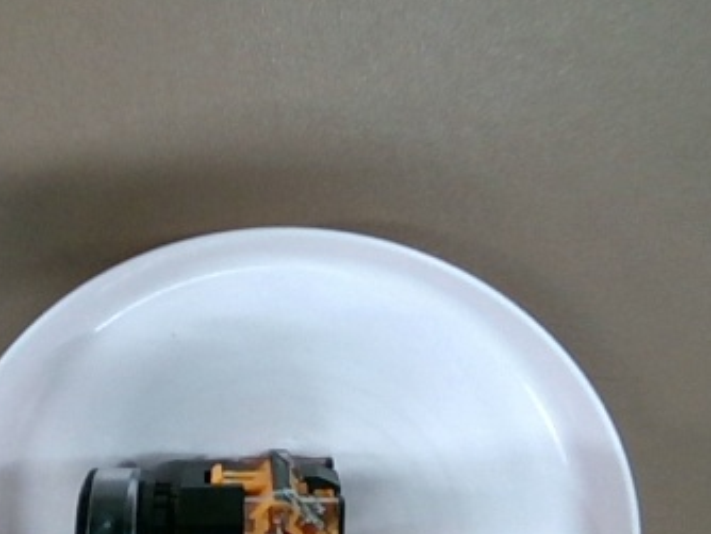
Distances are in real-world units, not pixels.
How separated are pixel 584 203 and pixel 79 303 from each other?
0.131 meters

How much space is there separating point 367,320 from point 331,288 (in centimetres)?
1.3

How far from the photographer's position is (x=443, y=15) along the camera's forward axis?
211 millimetres

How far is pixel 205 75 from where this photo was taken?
207 millimetres

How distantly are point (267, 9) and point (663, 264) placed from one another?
0.121 m

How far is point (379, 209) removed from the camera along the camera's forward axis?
0.714 ft

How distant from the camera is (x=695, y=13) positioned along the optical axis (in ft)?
0.713

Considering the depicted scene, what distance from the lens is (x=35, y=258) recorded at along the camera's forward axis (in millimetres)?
210

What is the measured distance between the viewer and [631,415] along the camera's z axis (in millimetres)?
234

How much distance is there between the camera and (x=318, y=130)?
0.212 metres

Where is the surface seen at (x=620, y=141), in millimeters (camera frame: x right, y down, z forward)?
(66, -31, 221)

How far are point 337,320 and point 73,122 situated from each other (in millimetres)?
85

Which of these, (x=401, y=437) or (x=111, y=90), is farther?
(x=401, y=437)

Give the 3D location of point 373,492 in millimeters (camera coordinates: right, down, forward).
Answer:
(5, 63, 228)

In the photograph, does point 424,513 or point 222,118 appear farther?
point 424,513

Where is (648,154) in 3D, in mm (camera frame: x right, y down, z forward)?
(73, -28, 222)

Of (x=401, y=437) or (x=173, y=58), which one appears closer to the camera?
(x=173, y=58)

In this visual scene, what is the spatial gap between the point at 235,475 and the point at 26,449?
58 mm

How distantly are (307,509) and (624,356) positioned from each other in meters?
0.095

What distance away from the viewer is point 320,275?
0.698 feet

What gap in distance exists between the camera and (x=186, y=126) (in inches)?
8.21
